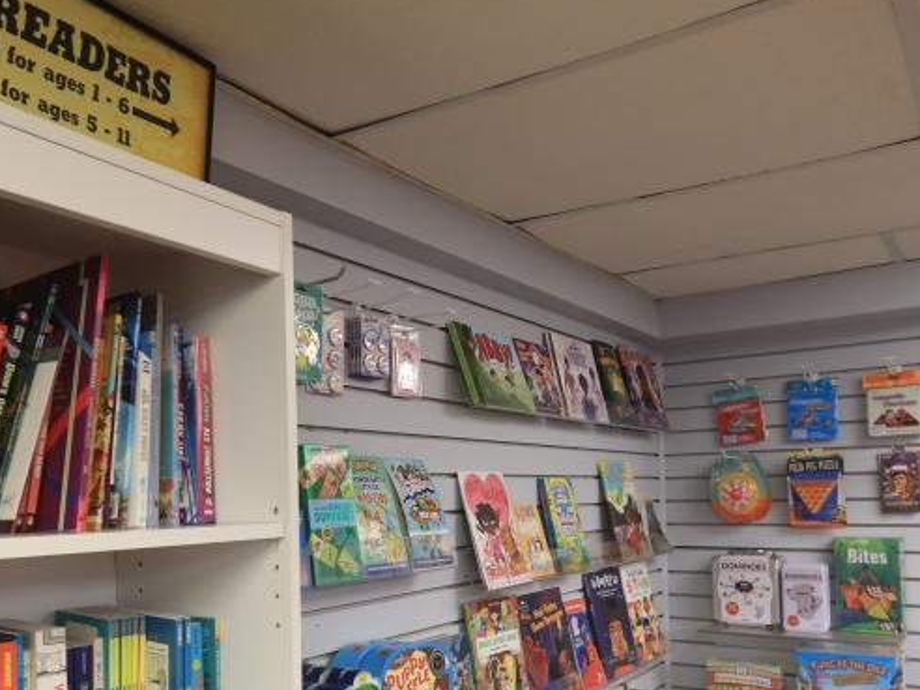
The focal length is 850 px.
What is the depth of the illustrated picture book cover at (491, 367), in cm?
244.9
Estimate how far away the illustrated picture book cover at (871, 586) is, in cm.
320.3
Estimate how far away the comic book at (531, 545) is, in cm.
261.9
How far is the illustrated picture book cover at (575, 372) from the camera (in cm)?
301.1
